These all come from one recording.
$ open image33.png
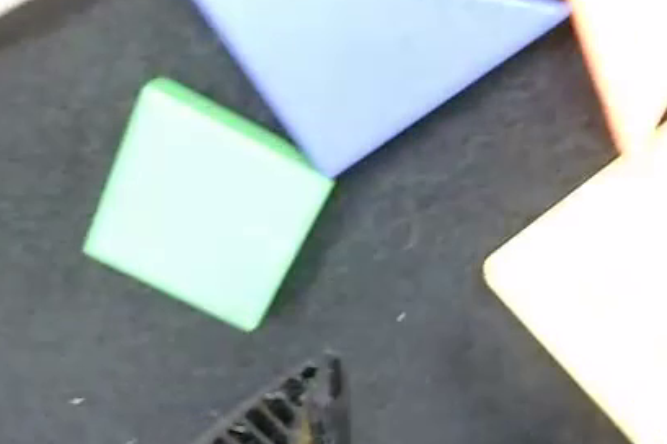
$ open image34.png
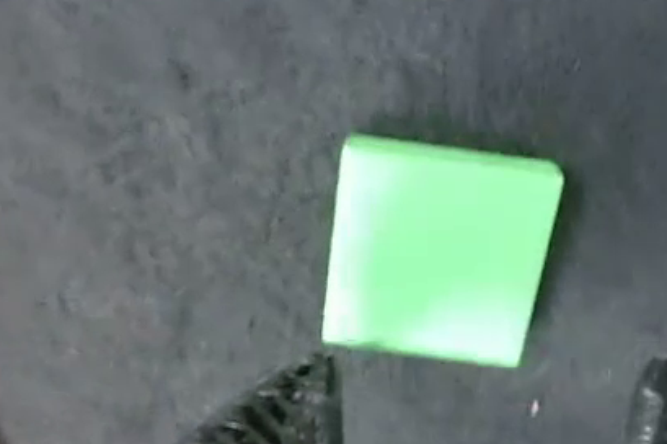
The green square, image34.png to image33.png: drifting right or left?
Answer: left
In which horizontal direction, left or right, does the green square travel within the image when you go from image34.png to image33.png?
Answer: left
